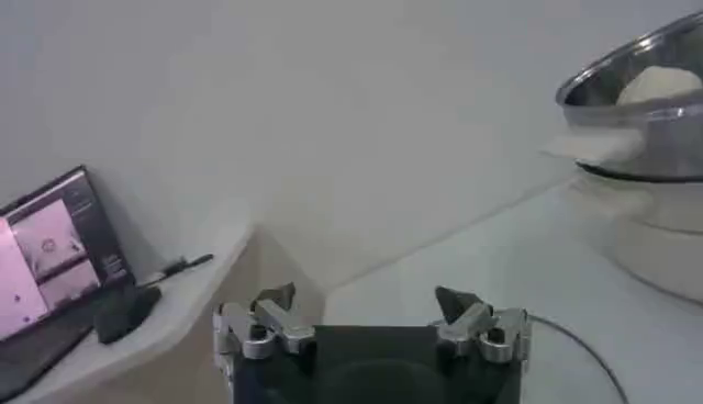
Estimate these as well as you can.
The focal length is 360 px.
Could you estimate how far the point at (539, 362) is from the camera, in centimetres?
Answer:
Seen from the camera, the point at (539, 362) lies at a depth of 37.9 cm.
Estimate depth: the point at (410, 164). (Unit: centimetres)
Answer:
In this image, the depth of the point at (410, 164) is roughly 67.4 cm.
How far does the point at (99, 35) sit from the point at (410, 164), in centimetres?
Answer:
The segment joining the point at (410, 164) and the point at (99, 35) has a length of 57.7 cm.
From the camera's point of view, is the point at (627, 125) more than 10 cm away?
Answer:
Yes
